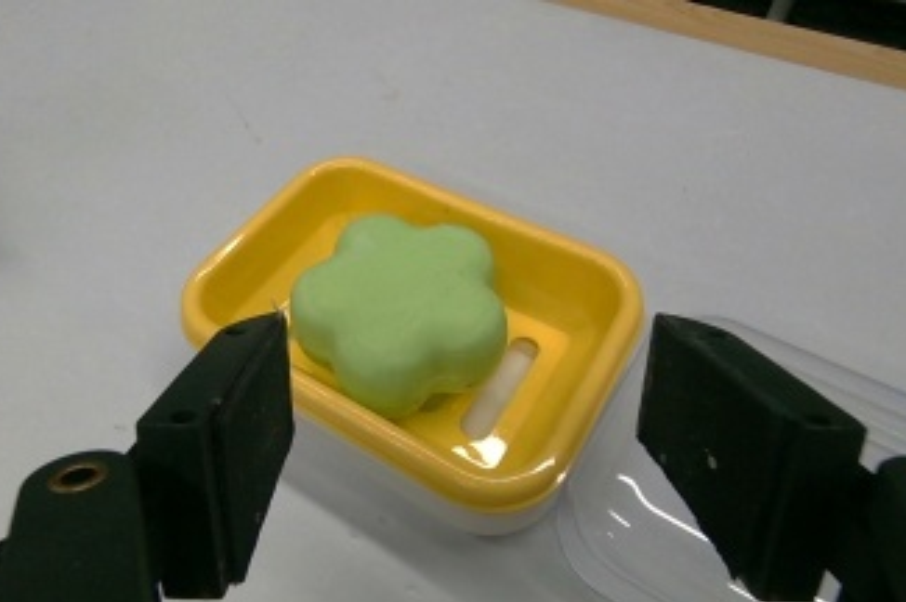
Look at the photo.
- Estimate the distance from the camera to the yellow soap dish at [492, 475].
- approx. 15.3 centimeters
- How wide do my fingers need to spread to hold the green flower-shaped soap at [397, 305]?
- approx. 6.3 centimeters
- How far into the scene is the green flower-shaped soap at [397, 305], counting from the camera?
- approx. 17.1 centimeters
